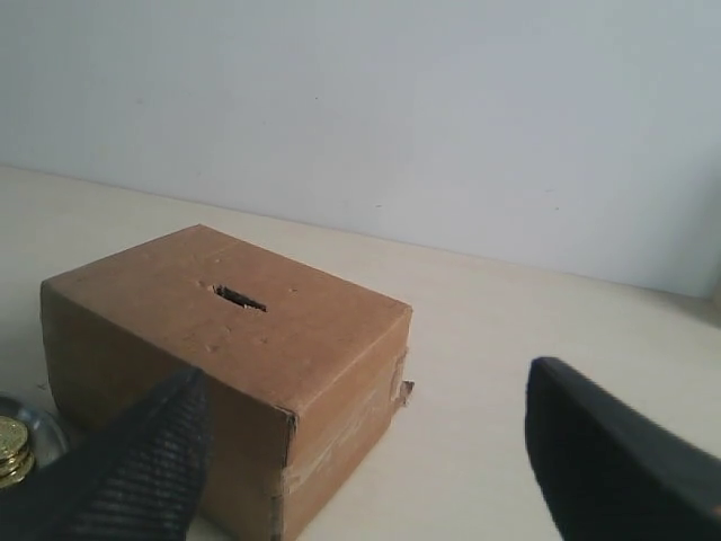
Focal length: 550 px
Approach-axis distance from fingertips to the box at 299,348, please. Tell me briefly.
About 0.171m along the axis.
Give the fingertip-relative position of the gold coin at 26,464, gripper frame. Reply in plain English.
0.204m left, 0.171m down and 0.178m forward to reach the gold coin at 26,464.
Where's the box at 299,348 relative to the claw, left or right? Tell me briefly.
Left for the box at 299,348.
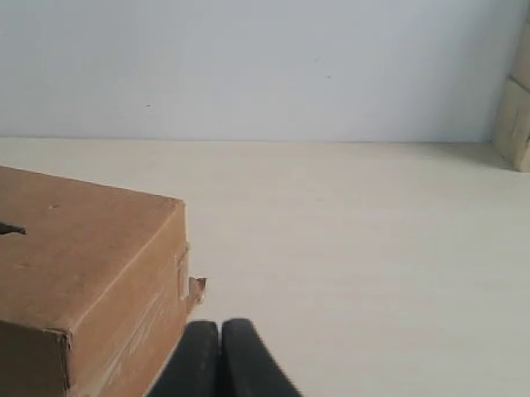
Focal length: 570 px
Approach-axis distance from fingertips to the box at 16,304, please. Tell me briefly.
About 0.140m along the axis.
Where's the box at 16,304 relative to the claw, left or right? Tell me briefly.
Left for the box at 16,304.
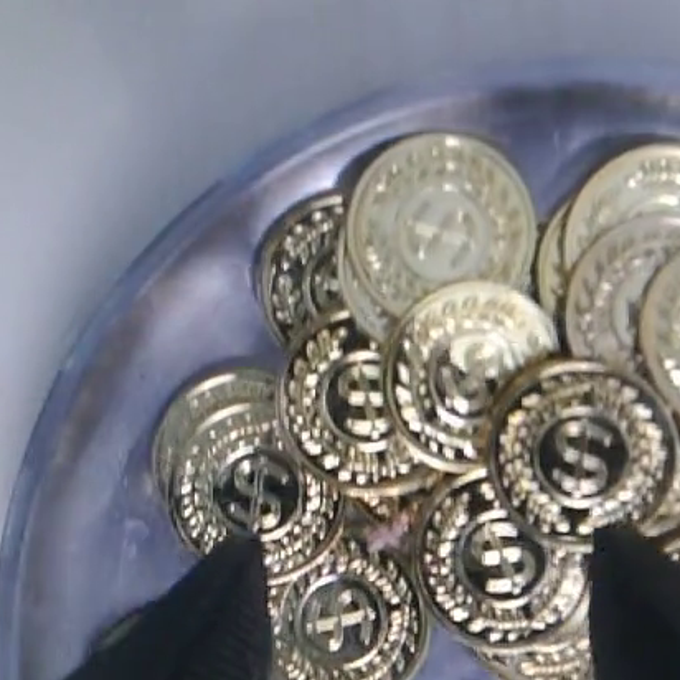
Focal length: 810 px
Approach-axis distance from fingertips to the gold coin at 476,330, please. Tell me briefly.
About 0.039m along the axis.
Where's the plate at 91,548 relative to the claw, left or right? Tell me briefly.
Left for the plate.
